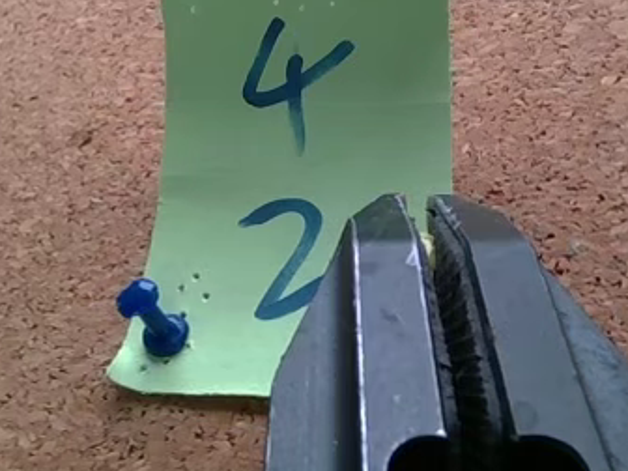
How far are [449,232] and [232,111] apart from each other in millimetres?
60

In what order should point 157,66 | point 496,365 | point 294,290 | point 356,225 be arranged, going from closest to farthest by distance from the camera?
point 496,365 < point 356,225 < point 294,290 < point 157,66

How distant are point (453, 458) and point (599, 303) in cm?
5.1

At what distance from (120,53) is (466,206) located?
10.5 cm

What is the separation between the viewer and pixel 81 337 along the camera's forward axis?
0.122 meters

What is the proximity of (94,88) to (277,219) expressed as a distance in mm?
63

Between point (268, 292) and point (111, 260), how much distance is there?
3.1 cm

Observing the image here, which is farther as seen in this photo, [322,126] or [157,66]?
[157,66]

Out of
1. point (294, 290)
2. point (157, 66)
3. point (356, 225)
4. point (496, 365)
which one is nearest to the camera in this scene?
point (496, 365)

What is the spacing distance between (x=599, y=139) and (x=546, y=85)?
0.052 ft

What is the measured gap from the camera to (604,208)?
11.2 centimetres

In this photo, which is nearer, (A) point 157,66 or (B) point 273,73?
(B) point 273,73

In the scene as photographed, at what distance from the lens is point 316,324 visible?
0.237 feet

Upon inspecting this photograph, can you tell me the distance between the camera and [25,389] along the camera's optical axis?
118 millimetres

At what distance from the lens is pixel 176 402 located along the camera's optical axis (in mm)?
111

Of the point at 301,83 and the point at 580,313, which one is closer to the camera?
the point at 580,313

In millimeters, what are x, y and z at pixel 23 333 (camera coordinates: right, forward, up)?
(-49, 125, -17)

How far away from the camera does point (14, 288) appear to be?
5.19 inches

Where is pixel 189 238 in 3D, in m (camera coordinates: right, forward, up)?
(-0.021, 0.127, 0.000)

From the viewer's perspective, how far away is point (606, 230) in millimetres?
110

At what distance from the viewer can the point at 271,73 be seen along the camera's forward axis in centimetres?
13.0

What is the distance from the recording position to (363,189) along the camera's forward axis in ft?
0.405

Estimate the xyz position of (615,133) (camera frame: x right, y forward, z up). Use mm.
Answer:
(50, 120, 17)
